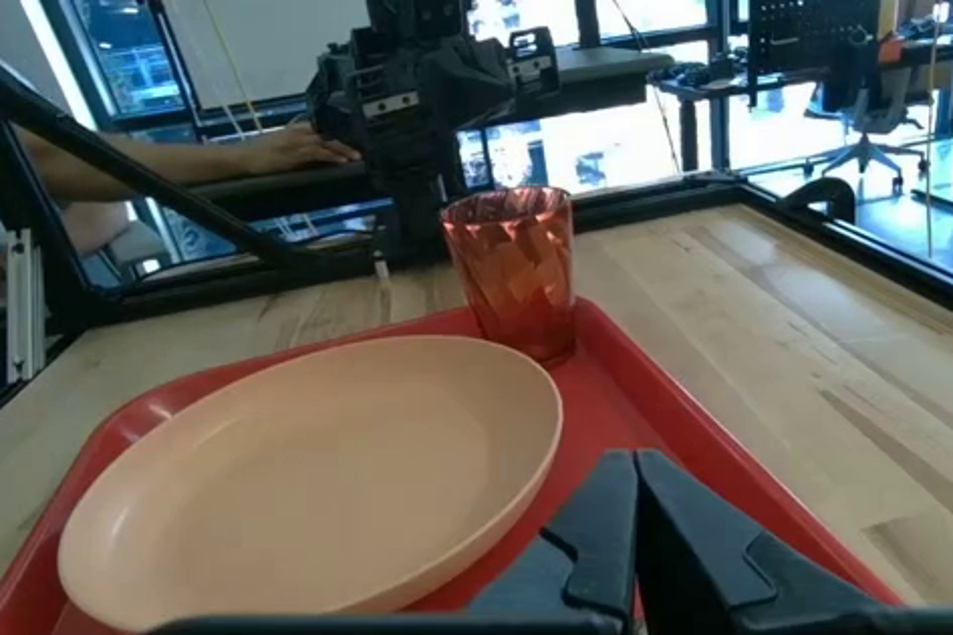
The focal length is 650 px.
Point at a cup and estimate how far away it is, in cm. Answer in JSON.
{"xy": [508, 228], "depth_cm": 41.2}
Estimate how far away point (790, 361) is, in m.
0.44
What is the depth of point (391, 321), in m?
0.59
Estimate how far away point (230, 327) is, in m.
0.63
